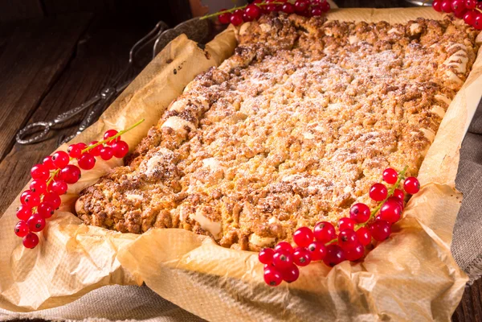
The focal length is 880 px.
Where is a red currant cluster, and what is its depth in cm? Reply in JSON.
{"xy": [345, 235], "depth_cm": 44.7}
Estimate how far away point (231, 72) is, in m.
0.621
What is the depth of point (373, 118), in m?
0.541
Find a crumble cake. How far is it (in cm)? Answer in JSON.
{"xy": [287, 130], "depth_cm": 54.7}
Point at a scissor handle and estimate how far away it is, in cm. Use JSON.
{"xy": [35, 138], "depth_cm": 65.2}
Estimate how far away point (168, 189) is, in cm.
52.0
